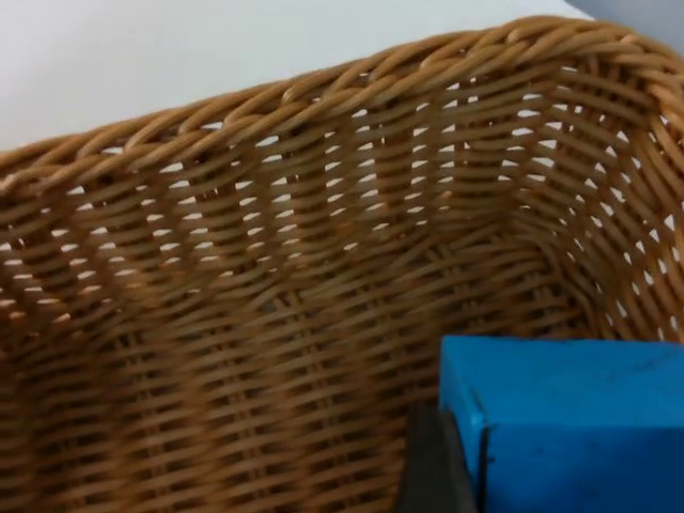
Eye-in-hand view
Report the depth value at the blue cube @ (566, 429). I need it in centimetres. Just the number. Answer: 9.7
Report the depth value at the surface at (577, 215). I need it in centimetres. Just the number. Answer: 19.3
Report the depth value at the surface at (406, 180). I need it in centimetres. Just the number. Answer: 18.6
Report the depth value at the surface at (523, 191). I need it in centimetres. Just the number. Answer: 19.7
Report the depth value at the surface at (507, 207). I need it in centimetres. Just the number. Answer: 20.1
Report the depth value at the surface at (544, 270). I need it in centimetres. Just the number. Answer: 20.1
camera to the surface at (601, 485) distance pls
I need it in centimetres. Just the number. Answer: 9.8
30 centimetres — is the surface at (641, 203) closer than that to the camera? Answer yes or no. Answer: yes
